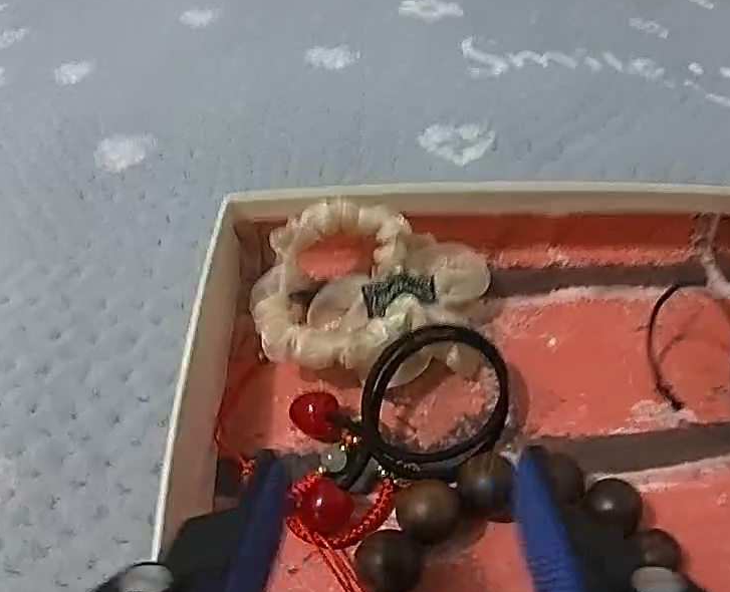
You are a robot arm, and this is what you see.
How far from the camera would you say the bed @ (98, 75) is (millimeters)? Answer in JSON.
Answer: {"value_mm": 412}
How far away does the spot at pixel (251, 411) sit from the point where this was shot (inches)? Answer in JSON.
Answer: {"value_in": 8.1}
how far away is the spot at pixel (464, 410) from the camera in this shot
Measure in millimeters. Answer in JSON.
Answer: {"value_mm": 205}
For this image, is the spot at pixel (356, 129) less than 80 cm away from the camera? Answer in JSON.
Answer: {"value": true}
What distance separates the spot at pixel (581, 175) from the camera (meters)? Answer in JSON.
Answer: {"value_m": 0.300}
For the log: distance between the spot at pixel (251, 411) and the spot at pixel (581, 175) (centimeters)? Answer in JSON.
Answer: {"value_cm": 20.3}
